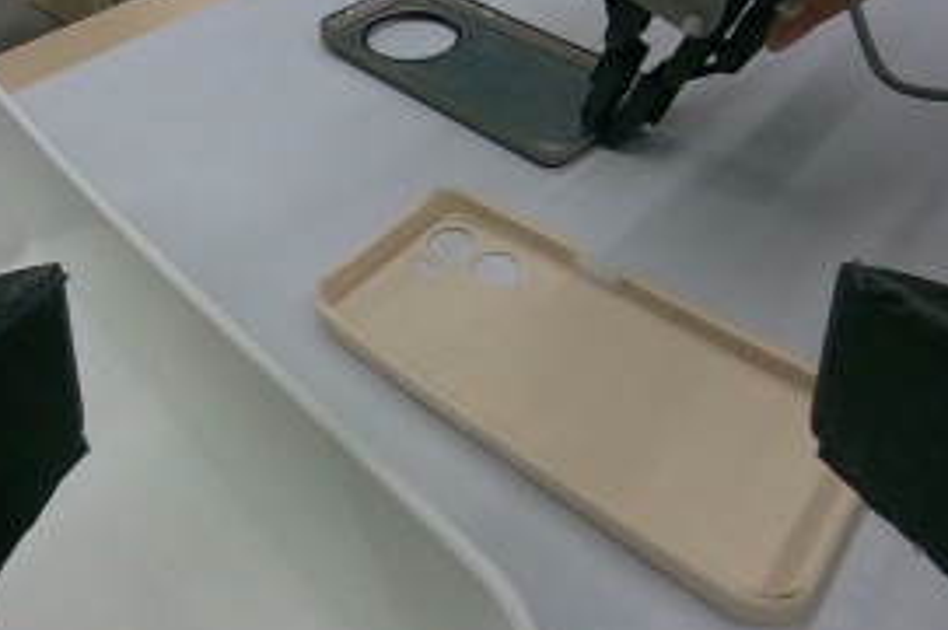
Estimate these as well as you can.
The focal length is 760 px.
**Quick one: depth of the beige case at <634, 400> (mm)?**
About 234 millimeters.

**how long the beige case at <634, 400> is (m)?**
About 0.171 meters.

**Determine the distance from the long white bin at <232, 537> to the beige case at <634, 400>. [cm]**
About 12.6 centimeters.

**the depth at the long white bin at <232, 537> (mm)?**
About 209 millimeters.

